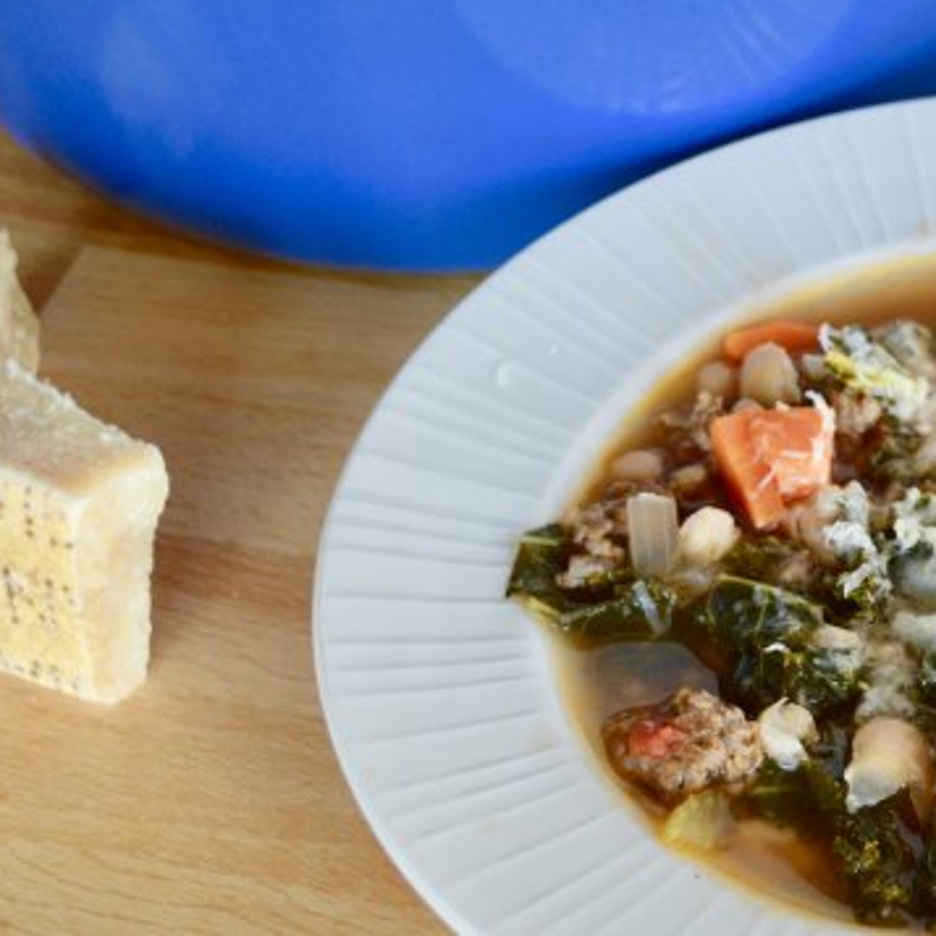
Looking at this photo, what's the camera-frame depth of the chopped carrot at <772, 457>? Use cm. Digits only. 64
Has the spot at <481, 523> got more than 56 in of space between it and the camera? No
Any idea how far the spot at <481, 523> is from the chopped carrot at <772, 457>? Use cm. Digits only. 5
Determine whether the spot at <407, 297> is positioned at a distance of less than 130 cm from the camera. Yes
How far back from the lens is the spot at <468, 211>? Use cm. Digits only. 70
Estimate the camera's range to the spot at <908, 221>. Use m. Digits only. 0.70
